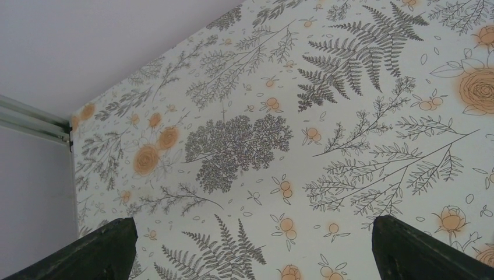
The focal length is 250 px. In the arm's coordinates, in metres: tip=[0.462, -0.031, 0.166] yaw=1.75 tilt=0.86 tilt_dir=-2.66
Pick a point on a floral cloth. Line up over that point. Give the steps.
Floral cloth: pixel (300, 126)
Where the gripper would land: (309, 235)
Gap right in the picture ≈ 0.002 m
Gap up in the picture ≈ 0.106 m
Picture right, in the arm's axes = (cos(yaw), sin(yaw)) = (cos(1.75), sin(1.75)) = (-0.178, 0.984)
Picture up, in the arm's axes = (-sin(yaw), cos(yaw)) = (-0.984, -0.178)
Move = gap right · picture right + gap up · picture up = 0.002 · (-0.178, 0.984) + 0.106 · (-0.984, -0.178) = (-0.105, -0.017) m
Goal = tip + move = (0.462, -0.031) + (-0.105, -0.017) = (0.357, -0.048) m
Distance to move = √((-0.105)² + (-0.017)²) = 0.106 m
Lined up to begin with (within 0.02 m)? 0.106 ≥ 0.02, so no
